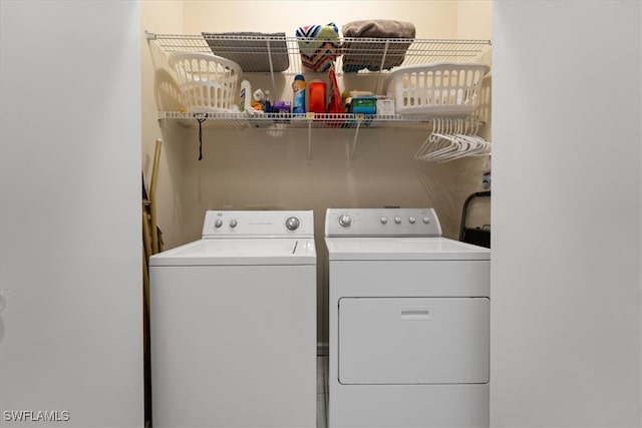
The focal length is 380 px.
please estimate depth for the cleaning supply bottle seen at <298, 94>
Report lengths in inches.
86.0 inches

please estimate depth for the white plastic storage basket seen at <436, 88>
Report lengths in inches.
80.2 inches

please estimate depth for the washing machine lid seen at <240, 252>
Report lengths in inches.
65.6 inches

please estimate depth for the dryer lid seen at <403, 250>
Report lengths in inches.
65.7 inches

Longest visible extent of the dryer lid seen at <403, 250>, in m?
0.717 meters

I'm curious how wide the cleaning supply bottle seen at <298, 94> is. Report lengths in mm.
69 millimeters

